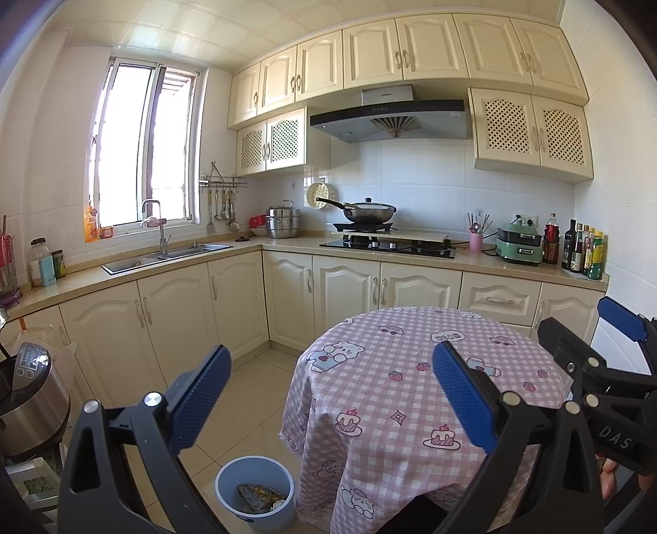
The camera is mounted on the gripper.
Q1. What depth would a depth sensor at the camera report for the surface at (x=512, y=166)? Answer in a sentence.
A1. In camera coordinates, the surface at (x=512, y=166) has a depth of 1.08 meters.

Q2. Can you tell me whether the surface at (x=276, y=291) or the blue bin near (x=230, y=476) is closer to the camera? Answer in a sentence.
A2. Looking at the surface at (x=276, y=291) and the blue bin near (x=230, y=476), what sits nearer the lens is the blue bin near (x=230, y=476).

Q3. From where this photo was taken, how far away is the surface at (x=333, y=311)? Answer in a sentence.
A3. The depth of the surface at (x=333, y=311) is 1.47 meters.

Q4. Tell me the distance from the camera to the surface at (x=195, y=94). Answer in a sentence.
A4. The estimated depth of the surface at (x=195, y=94) from the camera is 1.53 meters.

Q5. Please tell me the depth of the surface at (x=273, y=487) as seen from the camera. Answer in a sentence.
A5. In camera coordinates, the surface at (x=273, y=487) has a depth of 0.67 meters.

